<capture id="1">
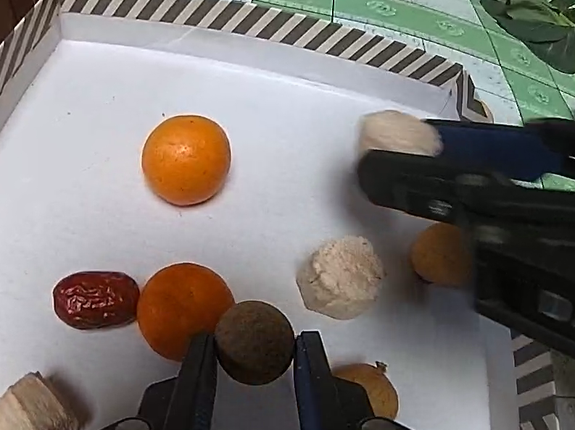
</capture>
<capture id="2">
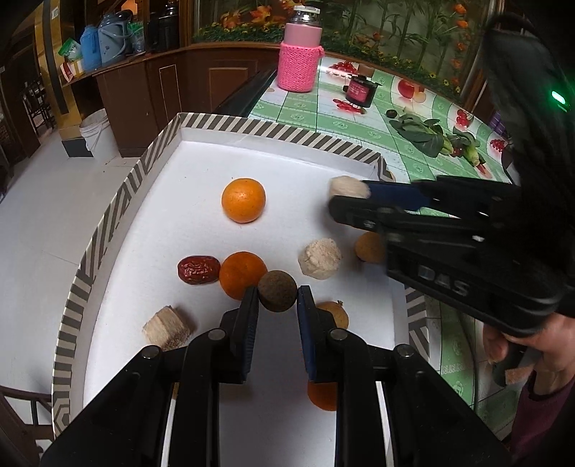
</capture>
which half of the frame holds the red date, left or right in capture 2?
Left
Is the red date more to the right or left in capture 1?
Left
